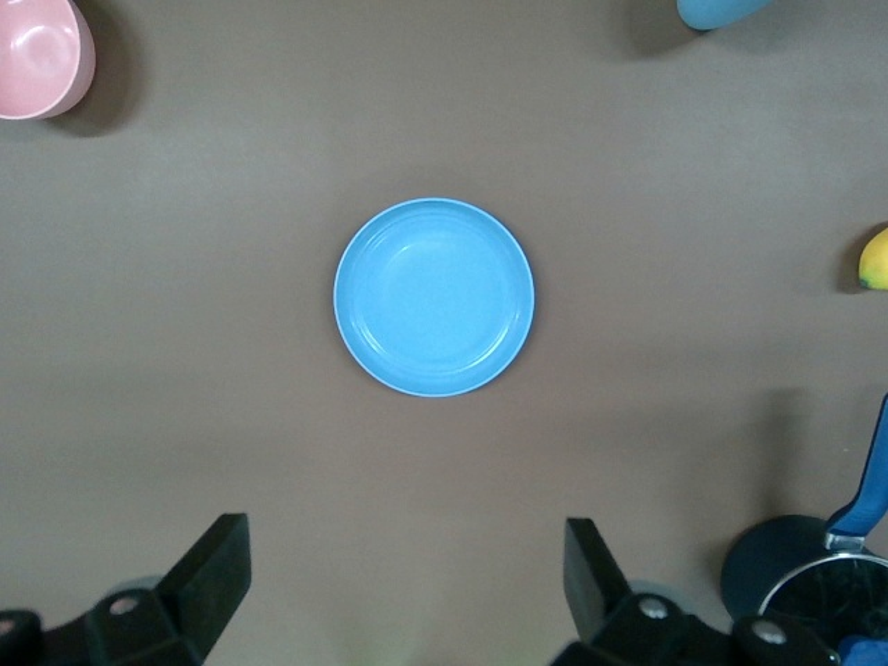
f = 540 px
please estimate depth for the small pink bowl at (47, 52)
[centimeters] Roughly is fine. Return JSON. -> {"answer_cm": 51}
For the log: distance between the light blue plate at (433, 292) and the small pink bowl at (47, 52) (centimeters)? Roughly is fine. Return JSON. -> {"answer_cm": 43}
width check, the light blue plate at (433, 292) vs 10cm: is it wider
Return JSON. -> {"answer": true}
